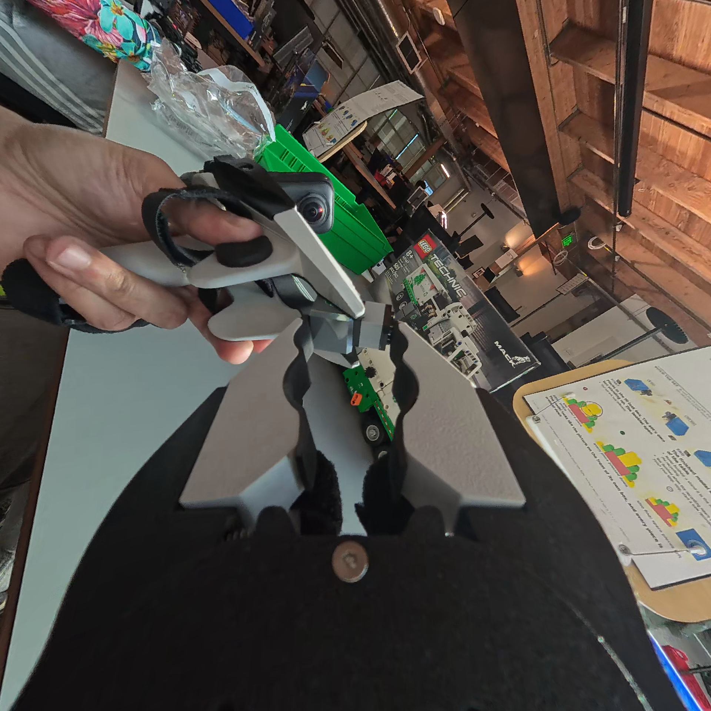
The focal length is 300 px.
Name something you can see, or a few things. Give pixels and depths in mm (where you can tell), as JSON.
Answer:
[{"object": "clear plastic bag", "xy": [207, 104]}, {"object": "instruction sheet", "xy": [634, 461], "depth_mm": 446}, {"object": "green bin", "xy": [346, 215], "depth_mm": 583}]

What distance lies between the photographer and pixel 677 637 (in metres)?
2.817

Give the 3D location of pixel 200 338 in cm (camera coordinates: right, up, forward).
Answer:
(-13.8, 1.5, 26.7)

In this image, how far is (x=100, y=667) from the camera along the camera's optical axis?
3.9 centimetres

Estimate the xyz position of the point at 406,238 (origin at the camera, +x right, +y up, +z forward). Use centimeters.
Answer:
(32.3, 73.9, 188.1)

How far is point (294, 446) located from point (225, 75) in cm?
72.0

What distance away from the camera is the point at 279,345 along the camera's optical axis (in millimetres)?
114

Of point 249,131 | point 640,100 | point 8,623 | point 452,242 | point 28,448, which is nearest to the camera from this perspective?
point 8,623

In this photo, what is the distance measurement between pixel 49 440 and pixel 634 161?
5.366 metres

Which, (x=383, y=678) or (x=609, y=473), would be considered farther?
(x=609, y=473)

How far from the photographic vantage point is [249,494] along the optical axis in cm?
6.4

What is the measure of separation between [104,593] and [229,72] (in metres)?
0.756

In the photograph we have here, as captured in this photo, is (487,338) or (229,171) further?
(487,338)

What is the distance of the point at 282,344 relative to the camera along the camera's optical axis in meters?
0.114

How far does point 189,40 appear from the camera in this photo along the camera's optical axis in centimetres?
102.2

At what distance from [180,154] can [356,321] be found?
49.6cm

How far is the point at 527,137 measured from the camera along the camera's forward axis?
461.9cm

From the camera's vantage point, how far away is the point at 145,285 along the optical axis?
14.8 centimetres
